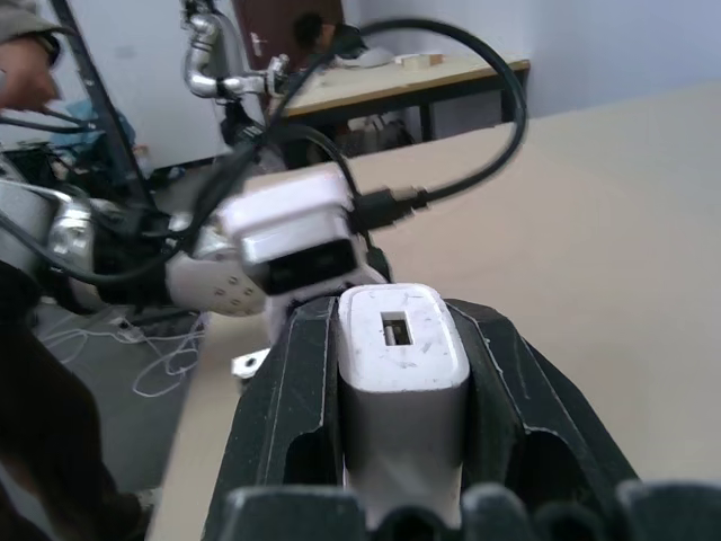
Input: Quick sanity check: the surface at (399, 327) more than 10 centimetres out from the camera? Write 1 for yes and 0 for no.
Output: 0
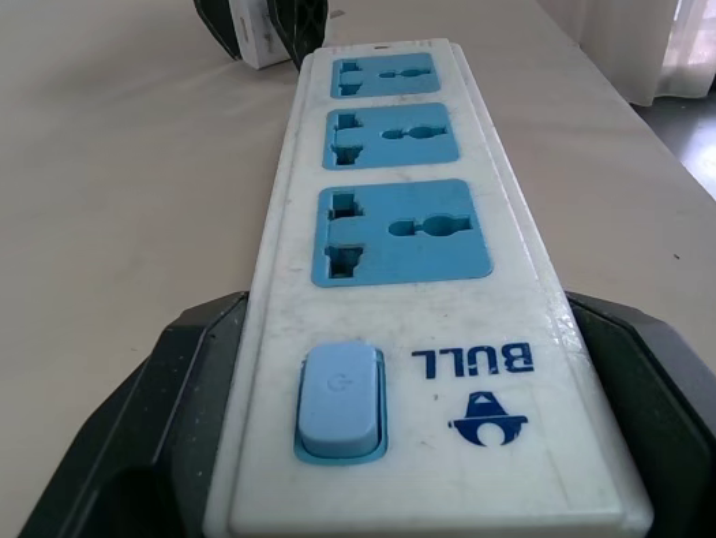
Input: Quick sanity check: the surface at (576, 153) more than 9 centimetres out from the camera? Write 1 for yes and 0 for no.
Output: 1
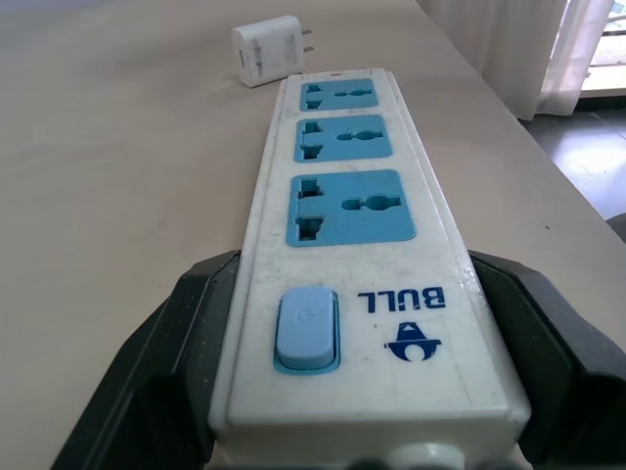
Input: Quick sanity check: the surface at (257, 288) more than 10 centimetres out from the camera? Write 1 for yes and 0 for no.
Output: 0
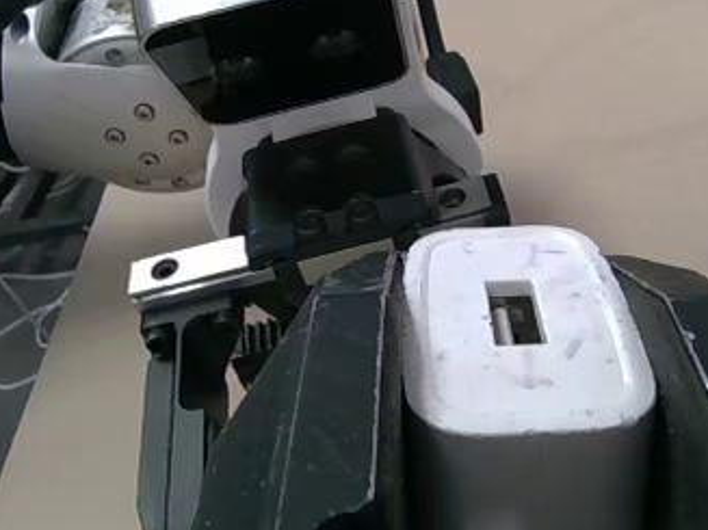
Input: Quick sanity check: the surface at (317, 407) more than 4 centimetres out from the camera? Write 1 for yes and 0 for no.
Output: 1
